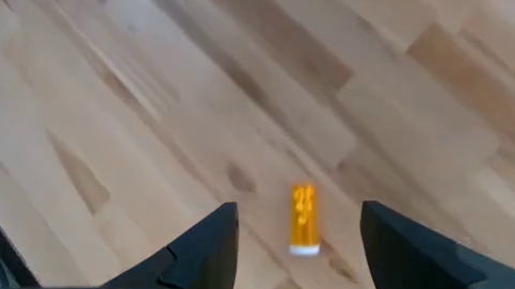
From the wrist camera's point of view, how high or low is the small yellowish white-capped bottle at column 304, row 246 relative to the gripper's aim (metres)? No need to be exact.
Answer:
down 0.13 m
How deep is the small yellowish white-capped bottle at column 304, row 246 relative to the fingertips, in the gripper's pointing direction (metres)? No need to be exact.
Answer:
0.17 m
